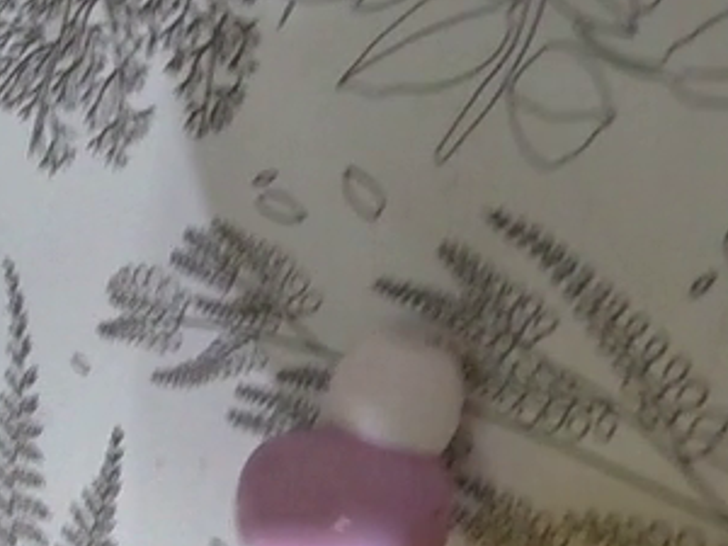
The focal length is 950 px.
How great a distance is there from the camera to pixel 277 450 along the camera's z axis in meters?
0.091

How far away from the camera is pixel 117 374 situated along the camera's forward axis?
0.380ft

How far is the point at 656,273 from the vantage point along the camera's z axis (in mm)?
79

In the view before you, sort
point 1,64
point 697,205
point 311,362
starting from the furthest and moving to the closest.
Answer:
point 1,64
point 311,362
point 697,205

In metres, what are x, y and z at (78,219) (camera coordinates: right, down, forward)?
(-0.036, -0.007, 0.116)

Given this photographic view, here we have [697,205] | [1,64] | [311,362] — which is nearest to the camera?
[697,205]

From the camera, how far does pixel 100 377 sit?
0.118m

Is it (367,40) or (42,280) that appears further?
(42,280)

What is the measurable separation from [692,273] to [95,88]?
0.230 ft

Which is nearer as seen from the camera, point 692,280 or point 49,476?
point 692,280

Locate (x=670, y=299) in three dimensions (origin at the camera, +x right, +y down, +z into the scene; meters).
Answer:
(0.024, 0.002, 0.078)

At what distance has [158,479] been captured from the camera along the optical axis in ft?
0.376

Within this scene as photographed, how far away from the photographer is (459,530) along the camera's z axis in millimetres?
92

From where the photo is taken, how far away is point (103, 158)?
0.112 metres

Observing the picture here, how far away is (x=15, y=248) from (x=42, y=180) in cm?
1.1

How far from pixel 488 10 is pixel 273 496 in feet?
0.158

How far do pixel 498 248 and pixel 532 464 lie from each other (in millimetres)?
20

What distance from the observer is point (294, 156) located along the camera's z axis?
0.317 feet

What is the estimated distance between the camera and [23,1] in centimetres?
11.6

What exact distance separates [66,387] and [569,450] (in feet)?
0.224

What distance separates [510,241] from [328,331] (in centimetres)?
2.2

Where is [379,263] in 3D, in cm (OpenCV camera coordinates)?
(0.1, -0.1, 9.3)

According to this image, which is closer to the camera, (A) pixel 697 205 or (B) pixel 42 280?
(A) pixel 697 205
